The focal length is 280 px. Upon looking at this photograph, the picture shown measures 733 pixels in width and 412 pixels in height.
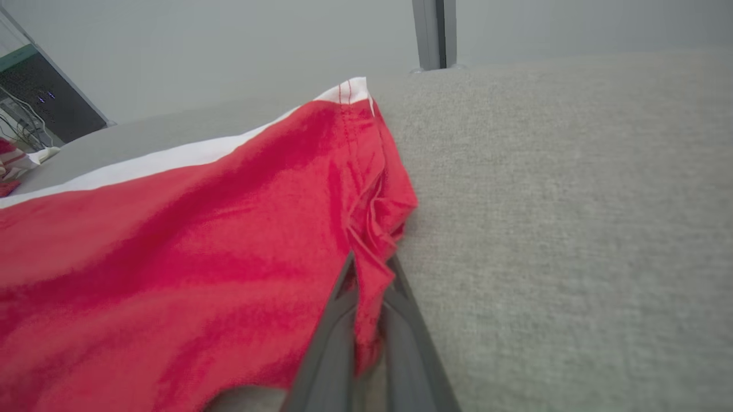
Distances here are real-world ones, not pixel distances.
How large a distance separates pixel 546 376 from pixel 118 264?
0.175 m

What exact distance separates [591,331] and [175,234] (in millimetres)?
172

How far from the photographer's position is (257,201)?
0.486 feet

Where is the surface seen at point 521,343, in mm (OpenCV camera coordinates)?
(43, 31, 76)

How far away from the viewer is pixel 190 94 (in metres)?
0.711

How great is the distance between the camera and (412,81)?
0.213m

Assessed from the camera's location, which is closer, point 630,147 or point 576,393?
point 576,393

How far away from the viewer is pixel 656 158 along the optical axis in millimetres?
104

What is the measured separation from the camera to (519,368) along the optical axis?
0.072 metres

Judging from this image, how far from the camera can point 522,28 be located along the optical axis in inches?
17.23

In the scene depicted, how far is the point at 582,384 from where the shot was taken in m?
0.066

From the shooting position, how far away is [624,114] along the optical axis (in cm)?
12.7

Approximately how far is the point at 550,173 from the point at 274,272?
0.391ft

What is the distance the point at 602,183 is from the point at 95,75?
110.7 centimetres

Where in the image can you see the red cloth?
(366, 258)

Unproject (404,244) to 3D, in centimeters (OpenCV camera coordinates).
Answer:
(1.5, 0.6, 10.7)

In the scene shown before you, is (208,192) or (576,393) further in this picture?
(208,192)
